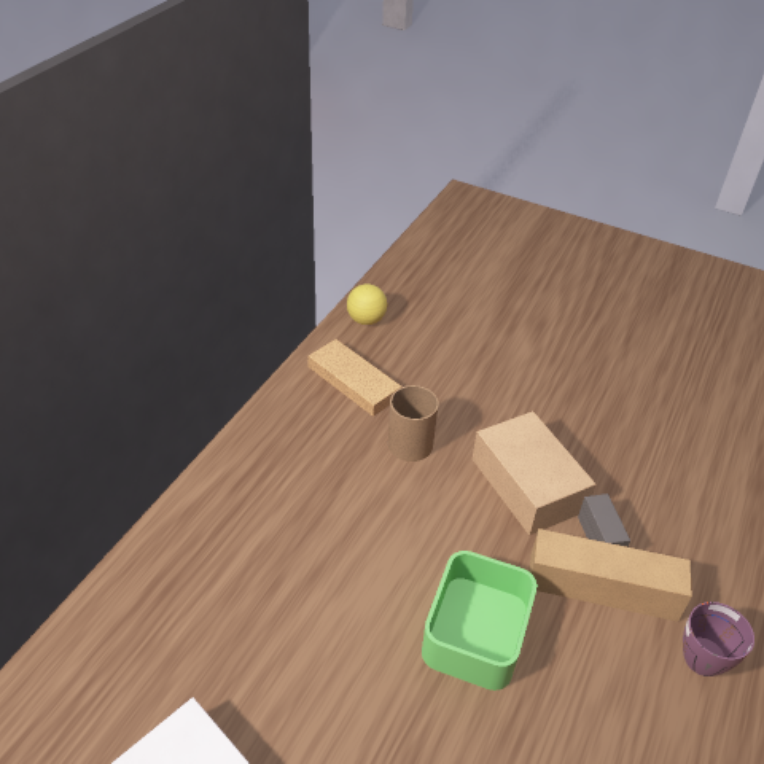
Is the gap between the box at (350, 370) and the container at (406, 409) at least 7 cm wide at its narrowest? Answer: no
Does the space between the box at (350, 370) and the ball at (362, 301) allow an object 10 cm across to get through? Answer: no
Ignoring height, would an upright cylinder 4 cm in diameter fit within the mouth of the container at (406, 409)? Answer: yes
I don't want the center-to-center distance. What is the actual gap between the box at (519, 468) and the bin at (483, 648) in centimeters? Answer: about 8 cm
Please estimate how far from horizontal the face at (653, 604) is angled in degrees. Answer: about 90°
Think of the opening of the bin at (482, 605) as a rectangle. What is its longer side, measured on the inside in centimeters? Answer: about 10 cm
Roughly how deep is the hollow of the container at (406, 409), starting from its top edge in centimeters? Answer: about 7 cm
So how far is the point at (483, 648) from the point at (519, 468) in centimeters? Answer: about 20 cm
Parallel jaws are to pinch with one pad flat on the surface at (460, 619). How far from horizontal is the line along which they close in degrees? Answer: about 90°
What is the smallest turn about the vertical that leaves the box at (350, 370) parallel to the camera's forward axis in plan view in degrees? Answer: about 47°
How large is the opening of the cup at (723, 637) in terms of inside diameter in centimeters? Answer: about 6 cm
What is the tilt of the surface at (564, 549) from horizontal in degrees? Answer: about 0°
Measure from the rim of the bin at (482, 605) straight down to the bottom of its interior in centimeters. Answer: about 4 cm
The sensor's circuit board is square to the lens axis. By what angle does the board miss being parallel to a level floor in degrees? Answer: about 46°
